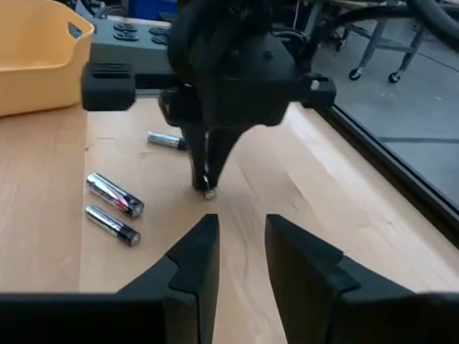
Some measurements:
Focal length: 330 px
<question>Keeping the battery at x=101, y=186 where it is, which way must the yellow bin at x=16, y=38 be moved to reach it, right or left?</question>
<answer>right</answer>
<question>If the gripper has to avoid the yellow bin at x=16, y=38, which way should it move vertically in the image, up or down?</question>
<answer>down</answer>
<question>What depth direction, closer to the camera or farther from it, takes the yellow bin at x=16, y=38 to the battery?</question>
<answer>closer</answer>
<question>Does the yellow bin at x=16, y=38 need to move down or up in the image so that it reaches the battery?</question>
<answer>down</answer>
